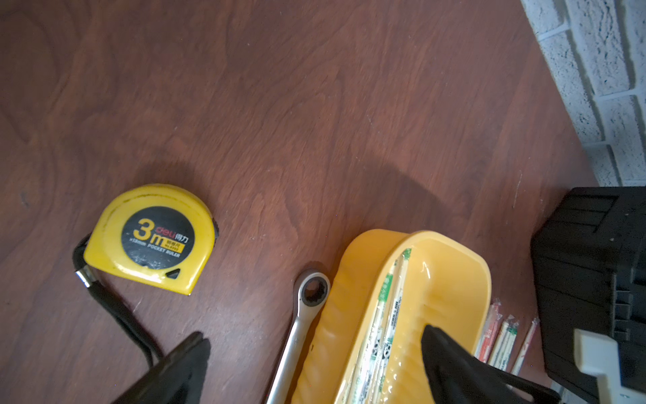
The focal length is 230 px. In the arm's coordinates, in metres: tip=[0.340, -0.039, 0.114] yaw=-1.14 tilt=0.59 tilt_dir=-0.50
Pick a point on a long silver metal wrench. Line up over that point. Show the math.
Long silver metal wrench: at (313, 282)
Spot straight below the gripper: (261, 256)
Offset right in the image ≈ 0.045 m
Offset up in the image ≈ -0.029 m
Image right, in the arm's axes = (cos(yaw), sin(yaw)) = (cos(-1.14), sin(-1.14)) = (0.418, -0.909)
Image up, in the arm's axes = (-sin(yaw), cos(yaw)) = (0.909, 0.418)
Move = offset right × image right + offset up × image up = 0.045 × (0.418, -0.909) + (-0.029) × (0.909, 0.418) = (-0.008, -0.053) m
New position = tip + move = (0.340, -0.039) + (-0.008, -0.053) = (0.332, -0.092) m
Distance to move = √((-0.008)² + (-0.053)²) = 0.054 m
Lined up already (within 0.02 m)? 0.054 ≥ 0.02, so no
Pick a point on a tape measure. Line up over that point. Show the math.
Tape measure: at (153, 236)
Spot straight below the gripper: (261, 256)
Offset right in the image ≈ -0.065 m
Offset up in the image ≈ 0.030 m
Image right, in the arm's axes = (cos(yaw), sin(yaw)) = (cos(-1.14), sin(-1.14)) = (0.418, -0.909)
Image up, in the arm's axes = (-sin(yaw), cos(yaw)) = (0.909, 0.418)
Move = offset right × image right + offset up × image up = -0.065 × (0.418, -0.909) + 0.030 × (0.909, 0.418) = (0.000, 0.072) m
New position = tip + move = (0.340, -0.039) + (0.000, 0.072) = (0.340, 0.033) m
Distance to move = √(0.000² + 0.072²) = 0.072 m
Lined up already (within 0.02 m)? 0.072 ≥ 0.02, so no
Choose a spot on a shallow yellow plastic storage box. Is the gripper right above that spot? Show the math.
Shallow yellow plastic storage box: at (447, 287)
Spot straight below the gripper: (261, 256)
Offset right in the image ≈ 0.189 m
Offset up in the image ≈ -0.053 m
Image right, in the arm's axes = (cos(yaw), sin(yaw)) = (cos(-1.14), sin(-1.14)) = (0.418, -0.909)
Image up, in the arm's axes = (-sin(yaw), cos(yaw)) = (0.909, 0.418)
Move = offset right × image right + offset up × image up = 0.189 × (0.418, -0.909) + (-0.053) × (0.909, 0.418) = (0.031, -0.194) m
New position = tip + move = (0.340, -0.039) + (0.031, -0.194) = (0.371, -0.233) m
Distance to move = √(0.031² + (-0.194)²) = 0.196 m
Lined up (within 0.02 m)? 0.196 ≥ 0.02, so no
